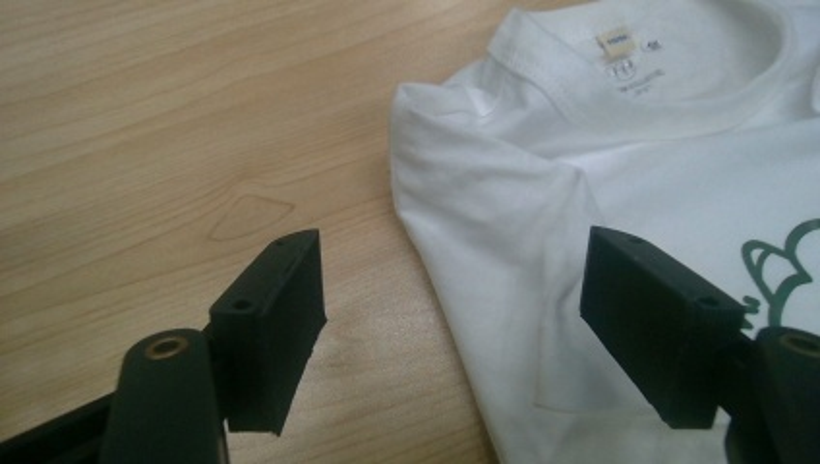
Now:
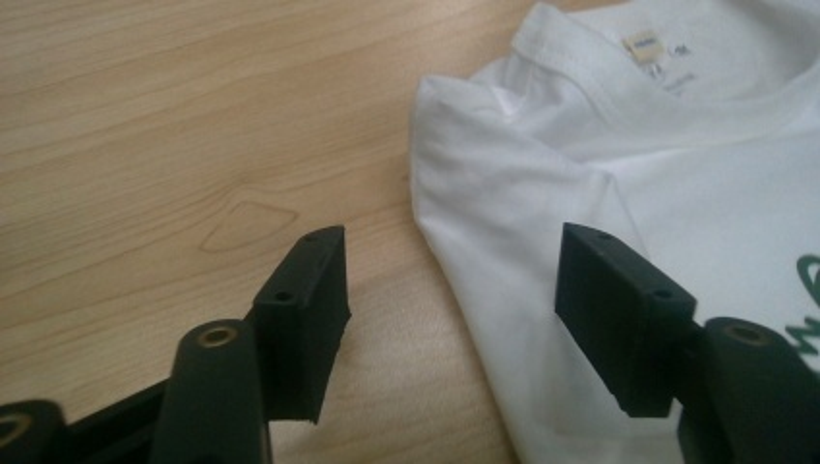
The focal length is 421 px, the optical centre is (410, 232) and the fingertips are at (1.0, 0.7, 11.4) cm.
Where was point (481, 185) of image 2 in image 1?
[450, 183]
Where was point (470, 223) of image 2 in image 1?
[446, 216]
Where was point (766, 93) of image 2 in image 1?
[730, 90]
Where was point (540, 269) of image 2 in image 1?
[513, 258]
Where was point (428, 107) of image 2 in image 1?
[401, 114]
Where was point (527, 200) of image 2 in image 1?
[493, 195]
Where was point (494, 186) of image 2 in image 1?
[462, 184]
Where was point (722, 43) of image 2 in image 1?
[692, 38]
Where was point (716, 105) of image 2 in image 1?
[678, 104]
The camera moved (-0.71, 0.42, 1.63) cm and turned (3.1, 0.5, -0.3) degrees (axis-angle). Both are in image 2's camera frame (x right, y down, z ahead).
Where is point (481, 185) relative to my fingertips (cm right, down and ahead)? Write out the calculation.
Match in image 1: (450, 183)
Lens distortion: small
Without the rotation = (450, 183) rotated by (-3.1, -0.5, 0.3) degrees = (446, 206)
Shift in x = 446 - 481 = -35 px
Pixels from centre = 446 - 410 = 36 px
Depth = (focal length * move right - pixels from centre * move ahead) / shift = (421 * (-0.71) - 36 * 1.63) / (-35) = (-298.91 - 58.68) / (-35) = -357.59 / (-35) = 10.2 cm
Right of the camera = (x - centre x) * depth / focal length = (481 - 410) * 10.2 / 421 = 1.7 cm
Down from the camera = (y - centre y) * depth / focal length = (185 - 232) * 10.2 / 421 = -1.1 cm
From the fingertips = (right, down, depth) - fingertips = (1.7, -1.1, 10.2) - (1.0, 0.7, 11.4) = (0.7, -1.8, -1.2) cm
Between the fingers? no
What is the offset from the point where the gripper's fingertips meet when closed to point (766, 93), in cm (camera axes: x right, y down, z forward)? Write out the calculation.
Match in image 1: (730, 90)
Lens distortion: small
Without the rotation = (730, 90) rotated by (-3.1, -0.5, 0.3) degrees = (720, 117)
Shift in x = 720 - 766 = -46 px
Pixels from centre = 720 - 410 = 310 px
Depth = (focal length * move right - pixels from centre * move ahead) / shift = (421 * (-0.71) - 310 * 1.63) / (-46) = (-298.91 - 505.3) / (-46) = -804.21 / (-46) = 17.5 cm
Right of the camera: about 15.0 cm
Down from the camera: about -5.8 cm
From the fingertips = (right, down, depth) - fingertips = (15.0, -5.8, 17.5) - (1.0, 0.7, 11.4) = (14.0, -6.5, 6.1) cm
Between the fingers? no
